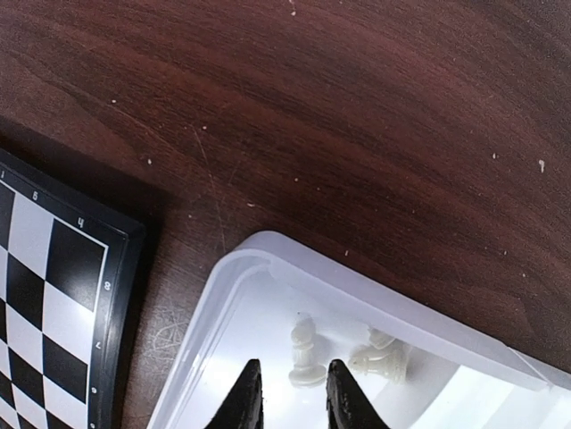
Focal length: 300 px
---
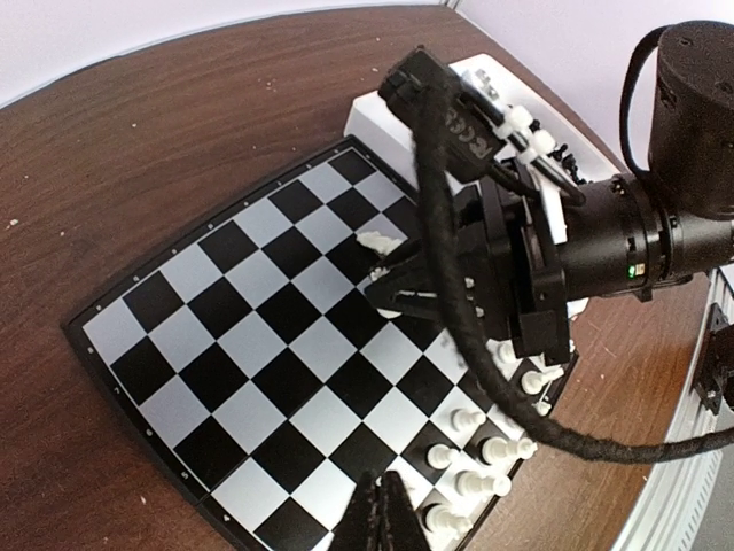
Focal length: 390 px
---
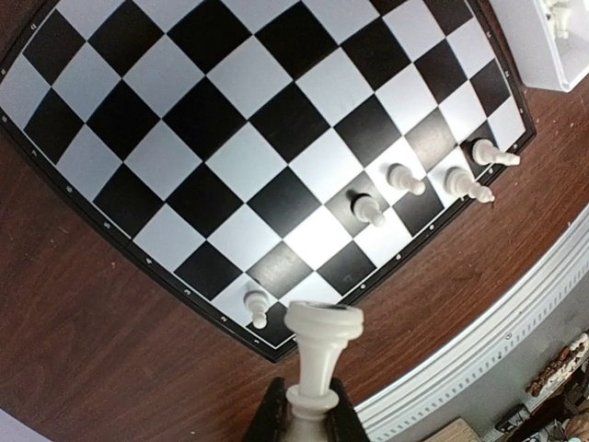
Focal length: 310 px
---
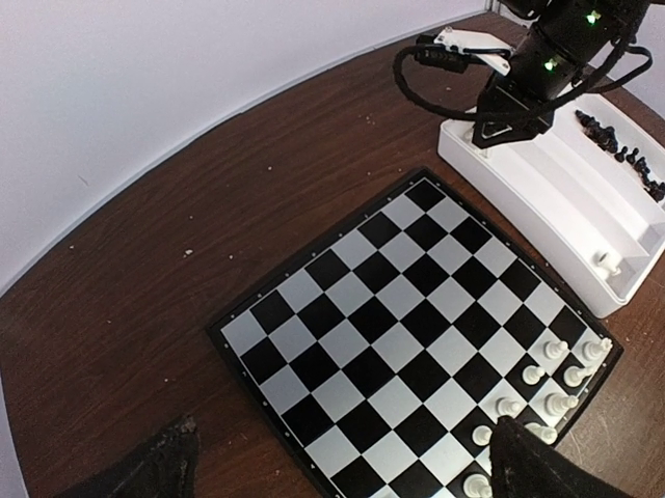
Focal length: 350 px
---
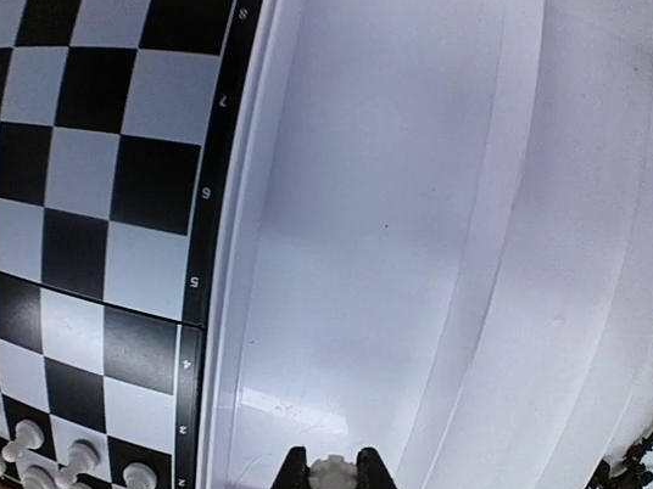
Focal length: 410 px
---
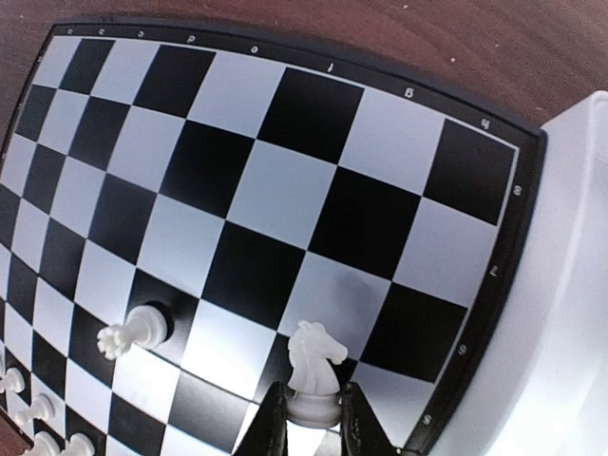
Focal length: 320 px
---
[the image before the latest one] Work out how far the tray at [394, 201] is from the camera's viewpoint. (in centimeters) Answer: 14.7 centimeters
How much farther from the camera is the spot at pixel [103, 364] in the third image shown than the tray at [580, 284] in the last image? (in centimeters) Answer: 10.3 centimeters
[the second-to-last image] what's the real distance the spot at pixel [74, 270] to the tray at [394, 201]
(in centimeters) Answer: 12.4 centimeters
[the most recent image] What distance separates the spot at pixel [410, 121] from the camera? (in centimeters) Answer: 10.9 centimeters
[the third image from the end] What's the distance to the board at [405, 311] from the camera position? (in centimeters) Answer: 29.2 centimeters
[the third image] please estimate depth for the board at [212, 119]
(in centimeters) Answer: 14.6 centimeters
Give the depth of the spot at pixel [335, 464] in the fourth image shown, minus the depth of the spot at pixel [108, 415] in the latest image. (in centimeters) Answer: 12.1 centimeters
